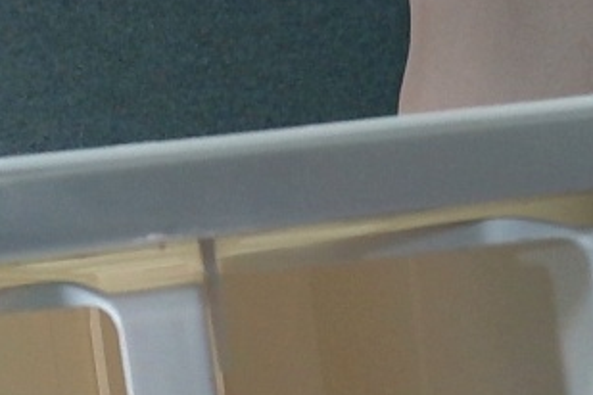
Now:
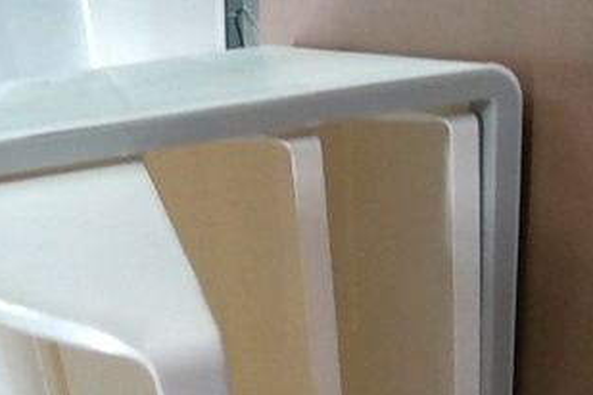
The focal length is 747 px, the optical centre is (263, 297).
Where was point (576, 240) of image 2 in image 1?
out of view
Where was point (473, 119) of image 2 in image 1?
out of view
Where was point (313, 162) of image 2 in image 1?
out of view
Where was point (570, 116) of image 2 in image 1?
out of view
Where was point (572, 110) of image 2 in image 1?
out of view
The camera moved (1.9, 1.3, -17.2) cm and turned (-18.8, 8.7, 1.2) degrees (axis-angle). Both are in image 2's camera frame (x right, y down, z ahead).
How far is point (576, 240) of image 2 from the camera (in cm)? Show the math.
Same point in image 1: out of view, so can't triangulate
Depth ≈ 27.3 cm
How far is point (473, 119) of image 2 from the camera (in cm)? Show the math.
Same point in image 1: out of view, so can't triangulate
Depth ≈ 28.7 cm
